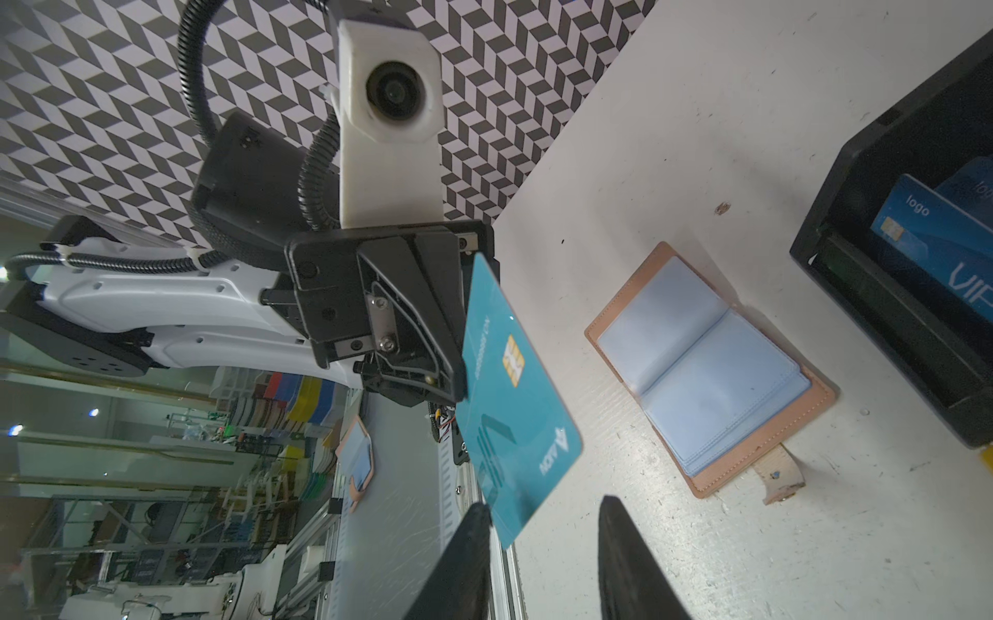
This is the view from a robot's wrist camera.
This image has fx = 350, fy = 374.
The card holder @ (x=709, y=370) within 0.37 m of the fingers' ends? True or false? true
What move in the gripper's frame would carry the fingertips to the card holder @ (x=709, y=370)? right by 0.137 m; down by 0.052 m; forward by 0.146 m
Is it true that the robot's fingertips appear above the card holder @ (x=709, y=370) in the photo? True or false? false
